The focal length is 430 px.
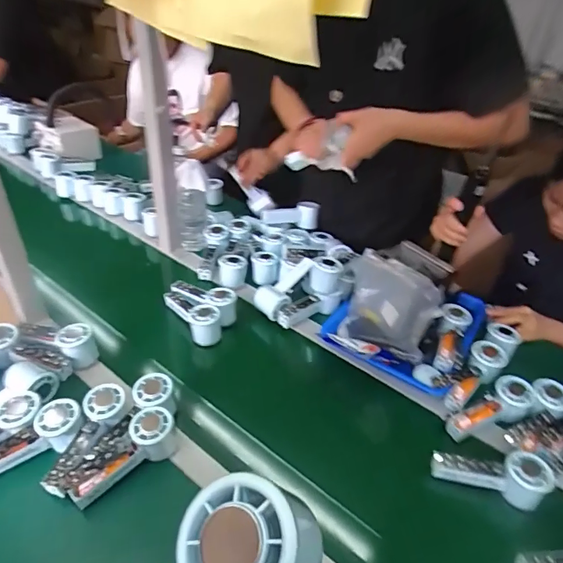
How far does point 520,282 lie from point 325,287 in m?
0.54

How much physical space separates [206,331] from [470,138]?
59.5cm

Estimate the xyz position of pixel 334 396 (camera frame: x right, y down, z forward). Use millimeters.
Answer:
(107, 233, 865)

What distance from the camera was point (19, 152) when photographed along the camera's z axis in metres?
1.35

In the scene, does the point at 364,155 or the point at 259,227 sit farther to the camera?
the point at 259,227

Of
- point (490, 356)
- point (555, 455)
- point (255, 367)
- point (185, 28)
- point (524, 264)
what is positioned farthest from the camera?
point (524, 264)

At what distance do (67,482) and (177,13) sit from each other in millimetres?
585

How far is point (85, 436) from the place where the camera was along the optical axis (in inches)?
23.43

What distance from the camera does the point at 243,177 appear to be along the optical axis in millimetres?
1117

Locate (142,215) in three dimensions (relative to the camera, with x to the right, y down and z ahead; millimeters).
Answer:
(-345, -165, 1070)

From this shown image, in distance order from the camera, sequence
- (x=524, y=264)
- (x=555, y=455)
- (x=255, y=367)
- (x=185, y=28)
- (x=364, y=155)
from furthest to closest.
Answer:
(x=524, y=264) → (x=255, y=367) → (x=364, y=155) → (x=555, y=455) → (x=185, y=28)

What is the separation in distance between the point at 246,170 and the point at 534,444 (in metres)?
0.85

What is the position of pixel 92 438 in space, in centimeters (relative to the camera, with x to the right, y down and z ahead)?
(-26.2, 21.8, 59.6)

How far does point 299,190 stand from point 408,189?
0.27 metres

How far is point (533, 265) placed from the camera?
1.01 meters

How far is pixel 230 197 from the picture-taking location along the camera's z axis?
1229 mm

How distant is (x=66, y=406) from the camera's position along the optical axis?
60.7 centimetres

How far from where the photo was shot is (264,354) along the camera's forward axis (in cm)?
91.3

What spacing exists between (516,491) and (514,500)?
13 millimetres

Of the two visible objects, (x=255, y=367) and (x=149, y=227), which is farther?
(x=149, y=227)

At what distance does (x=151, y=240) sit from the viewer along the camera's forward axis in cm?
104.6

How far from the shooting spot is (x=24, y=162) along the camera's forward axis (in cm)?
130.9

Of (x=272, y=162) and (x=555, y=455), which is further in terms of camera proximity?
(x=272, y=162)
